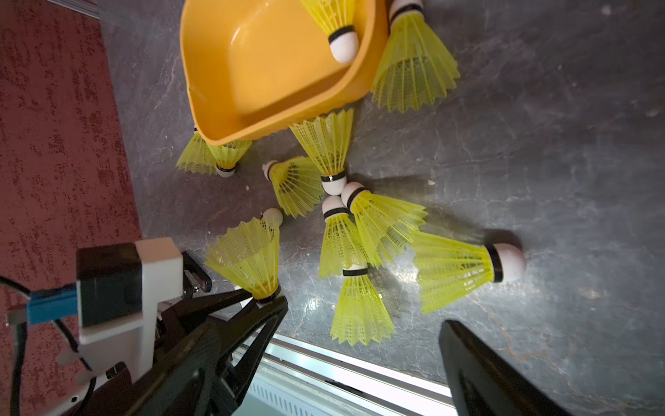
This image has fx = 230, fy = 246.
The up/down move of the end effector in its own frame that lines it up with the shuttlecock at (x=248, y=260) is 3.7 cm down.
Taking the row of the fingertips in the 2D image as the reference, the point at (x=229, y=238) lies above it.
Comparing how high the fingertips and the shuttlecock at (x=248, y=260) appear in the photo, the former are lower.
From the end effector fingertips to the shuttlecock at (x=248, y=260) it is 11.8 cm.
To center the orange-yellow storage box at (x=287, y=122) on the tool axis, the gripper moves 4.1 cm to the left and 5.2 cm up.
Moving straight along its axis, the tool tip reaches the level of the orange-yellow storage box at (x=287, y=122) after 17.5 cm.
